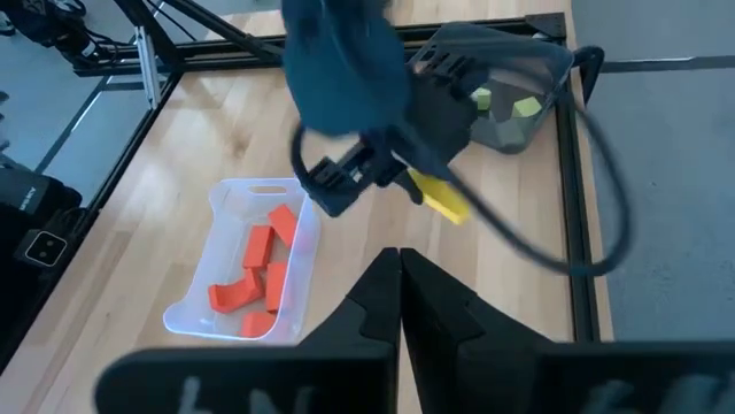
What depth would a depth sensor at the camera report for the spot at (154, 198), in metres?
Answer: 0.613
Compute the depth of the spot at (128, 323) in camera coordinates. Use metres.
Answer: 0.502
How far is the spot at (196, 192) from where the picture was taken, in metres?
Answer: 0.599
